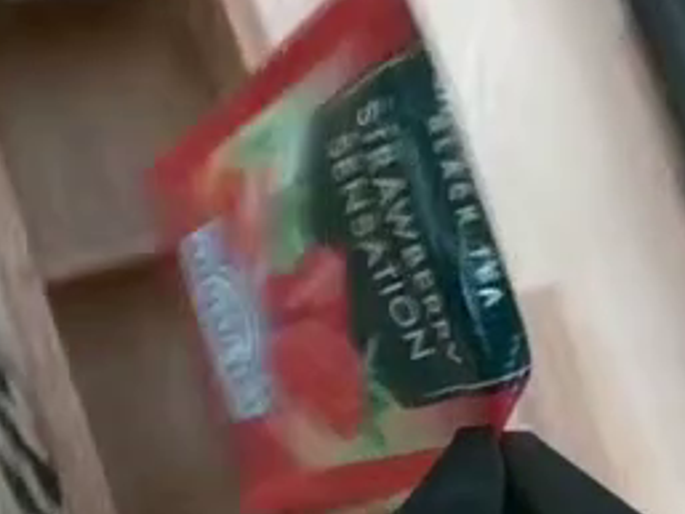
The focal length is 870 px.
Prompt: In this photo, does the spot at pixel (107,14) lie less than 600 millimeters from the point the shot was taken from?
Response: yes

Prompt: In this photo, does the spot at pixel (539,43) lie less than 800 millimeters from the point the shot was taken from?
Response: yes

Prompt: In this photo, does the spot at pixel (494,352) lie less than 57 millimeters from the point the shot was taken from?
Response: no

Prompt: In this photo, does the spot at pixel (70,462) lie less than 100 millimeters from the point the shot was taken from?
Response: no

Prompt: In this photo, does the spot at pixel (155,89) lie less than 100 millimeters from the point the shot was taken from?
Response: no

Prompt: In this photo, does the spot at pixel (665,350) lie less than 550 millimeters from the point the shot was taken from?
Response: yes

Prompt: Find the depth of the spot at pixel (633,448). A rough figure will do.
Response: 288 millimeters

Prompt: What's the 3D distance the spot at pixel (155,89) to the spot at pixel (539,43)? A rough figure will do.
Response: 139 millimeters

